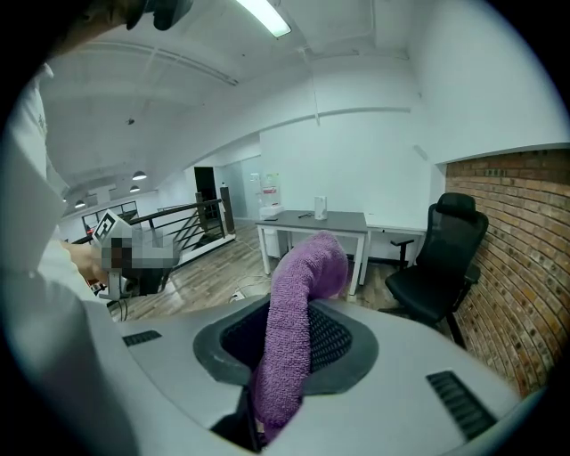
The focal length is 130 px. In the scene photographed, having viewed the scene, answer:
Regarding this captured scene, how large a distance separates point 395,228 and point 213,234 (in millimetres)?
3809

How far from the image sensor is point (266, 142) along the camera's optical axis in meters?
1.982

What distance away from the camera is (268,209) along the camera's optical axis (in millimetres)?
1956

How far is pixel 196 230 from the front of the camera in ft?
11.748

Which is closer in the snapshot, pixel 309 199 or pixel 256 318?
pixel 256 318

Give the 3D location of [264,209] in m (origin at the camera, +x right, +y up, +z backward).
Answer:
(-0.354, 0.297, -1.999)

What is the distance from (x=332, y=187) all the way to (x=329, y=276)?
72.20 inches

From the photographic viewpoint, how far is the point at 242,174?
15.562 ft

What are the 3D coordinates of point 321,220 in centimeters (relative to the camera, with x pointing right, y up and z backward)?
(37.4, 9.8, -144.0)

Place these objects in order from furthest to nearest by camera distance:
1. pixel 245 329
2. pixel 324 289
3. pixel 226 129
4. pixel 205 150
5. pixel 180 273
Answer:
pixel 205 150 > pixel 226 129 > pixel 180 273 > pixel 324 289 > pixel 245 329

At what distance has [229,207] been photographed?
3.056 m

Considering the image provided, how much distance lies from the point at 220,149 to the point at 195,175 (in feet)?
9.009

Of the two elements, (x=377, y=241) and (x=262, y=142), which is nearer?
(x=377, y=241)

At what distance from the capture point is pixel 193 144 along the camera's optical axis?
110.65 inches

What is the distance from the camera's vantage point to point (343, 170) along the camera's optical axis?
160.6 centimetres

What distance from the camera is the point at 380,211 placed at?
1516 mm

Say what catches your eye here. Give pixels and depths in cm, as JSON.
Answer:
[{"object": "folded purple cloth", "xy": [297, 329], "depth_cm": 7.6}]

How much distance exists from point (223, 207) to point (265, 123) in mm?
2013
